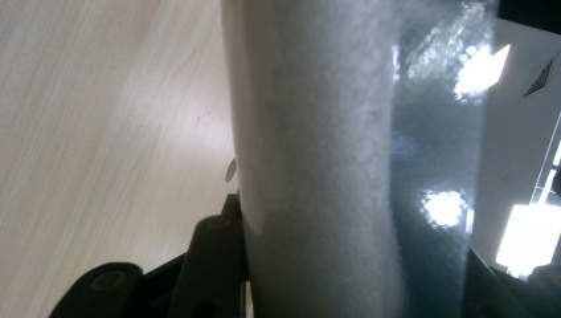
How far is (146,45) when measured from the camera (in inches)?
9.26

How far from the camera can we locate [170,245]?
0.419m

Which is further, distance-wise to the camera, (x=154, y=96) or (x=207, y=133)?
(x=207, y=133)

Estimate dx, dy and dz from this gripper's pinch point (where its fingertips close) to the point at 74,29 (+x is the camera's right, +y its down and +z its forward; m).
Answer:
(-0.135, -0.086, 0.063)

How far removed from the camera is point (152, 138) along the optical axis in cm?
28.9

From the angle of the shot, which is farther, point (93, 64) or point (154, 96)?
point (154, 96)

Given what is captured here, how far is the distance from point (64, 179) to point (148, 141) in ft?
0.289

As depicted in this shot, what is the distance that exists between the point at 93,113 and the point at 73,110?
16mm

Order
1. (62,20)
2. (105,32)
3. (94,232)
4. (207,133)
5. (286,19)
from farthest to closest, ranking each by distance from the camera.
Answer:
1. (207,133)
2. (94,232)
3. (105,32)
4. (62,20)
5. (286,19)

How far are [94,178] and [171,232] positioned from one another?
194mm

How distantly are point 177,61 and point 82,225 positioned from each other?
0.561ft

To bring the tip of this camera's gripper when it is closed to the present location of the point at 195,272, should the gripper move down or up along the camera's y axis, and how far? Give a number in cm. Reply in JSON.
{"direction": "down", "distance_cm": 1.7}

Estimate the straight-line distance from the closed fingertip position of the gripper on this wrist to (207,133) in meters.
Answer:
0.310

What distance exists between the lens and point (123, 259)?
318mm

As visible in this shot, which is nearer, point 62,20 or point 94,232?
point 62,20

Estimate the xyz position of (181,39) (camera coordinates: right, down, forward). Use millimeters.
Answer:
(-94, -115, 275)

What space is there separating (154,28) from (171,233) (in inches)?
10.99

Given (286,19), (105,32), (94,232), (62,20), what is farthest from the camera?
(94,232)

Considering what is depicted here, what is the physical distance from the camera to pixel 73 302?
2.10 inches

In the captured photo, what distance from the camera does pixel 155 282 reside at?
0.066 metres

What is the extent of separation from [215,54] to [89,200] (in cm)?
20.7

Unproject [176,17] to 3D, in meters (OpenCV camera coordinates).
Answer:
(-0.093, -0.126, 0.257)

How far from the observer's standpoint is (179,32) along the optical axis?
10.55 inches

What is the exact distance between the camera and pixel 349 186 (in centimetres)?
5.7

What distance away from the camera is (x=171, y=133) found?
0.316 meters

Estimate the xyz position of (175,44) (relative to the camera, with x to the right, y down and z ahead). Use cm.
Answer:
(-9.8, -10.7, 26.8)

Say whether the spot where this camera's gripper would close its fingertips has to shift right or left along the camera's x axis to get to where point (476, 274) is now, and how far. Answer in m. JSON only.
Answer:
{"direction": "right", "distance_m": 0.036}
